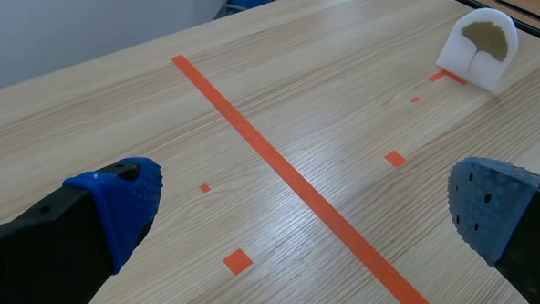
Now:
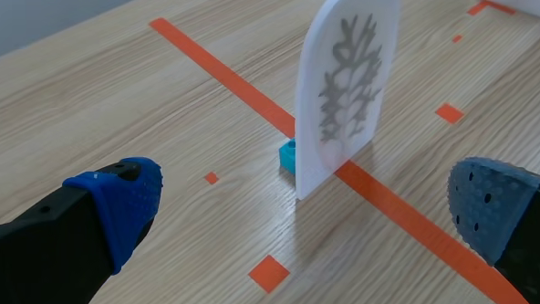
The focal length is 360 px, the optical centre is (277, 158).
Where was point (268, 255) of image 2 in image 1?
[239, 248]
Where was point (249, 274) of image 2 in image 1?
[223, 260]
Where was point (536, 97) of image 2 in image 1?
[466, 153]
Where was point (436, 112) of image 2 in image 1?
[385, 157]
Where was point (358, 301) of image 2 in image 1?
[299, 288]
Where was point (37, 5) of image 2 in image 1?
[71, 18]
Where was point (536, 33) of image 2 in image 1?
[479, 102]
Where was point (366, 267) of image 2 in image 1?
[309, 264]
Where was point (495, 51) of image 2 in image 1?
[443, 113]
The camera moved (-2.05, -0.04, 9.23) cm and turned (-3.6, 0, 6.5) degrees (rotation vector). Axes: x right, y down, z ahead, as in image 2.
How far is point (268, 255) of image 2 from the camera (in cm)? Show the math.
Same point in image 1: (239, 248)
Lens distortion: small
Without the rotation = (239, 248) rotated by (3.6, 0, -6.5) degrees = (249, 228)
Parallax in y = 228 - 255 = -27 px
Pixels from centre = 228 - 158 = 70 px
Depth = (focal length * move down - pixels from centre * move ahead) / parallax = (360 * (-0.04) - 70 * 9.23) / (-27) = (-14.4 - 646.1) / (-27) = -660.5 / (-27) = 24.5 cm
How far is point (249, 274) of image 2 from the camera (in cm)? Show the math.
Same point in image 1: (223, 260)
Lens distortion: small
Without the rotation = (223, 260) rotated by (3.6, 0, -6.5) degrees = (234, 241)
Parallax in y = 241 - 274 = -33 px
Pixels from centre = 241 - 158 = 83 px
Depth = (focal length * move down - pixels from centre * move ahead) / parallax = (360 * (-0.04) - 83 * 9.23) / (-33) = (-14.4 - 766.09) / (-33) = -780.49 / (-33) = 23.7 cm
